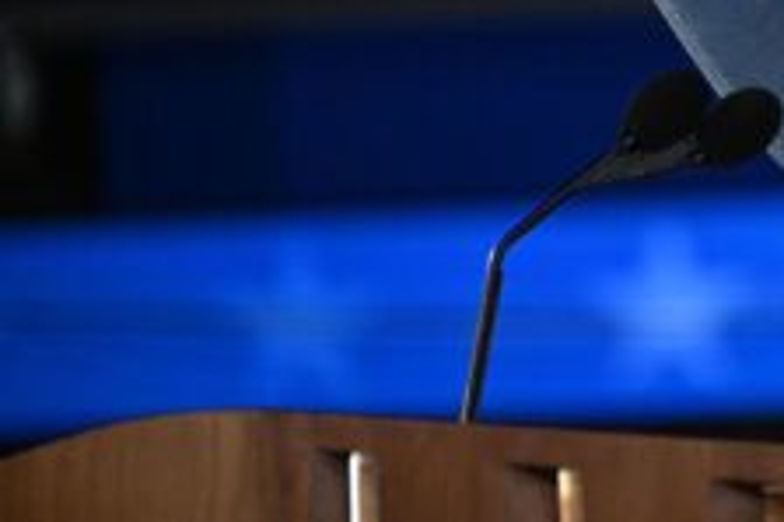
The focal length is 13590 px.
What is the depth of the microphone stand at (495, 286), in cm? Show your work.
Edges: (607, 152), (463, 423)
Physical span: about 20.8 cm
Span in the image = sqrt((607 - 463)^2 + (423 - 152)^2) = 307 px
Depth = focal length * physical span / span in the image = 13590 * 20.8 / 307 = 920.8 cm
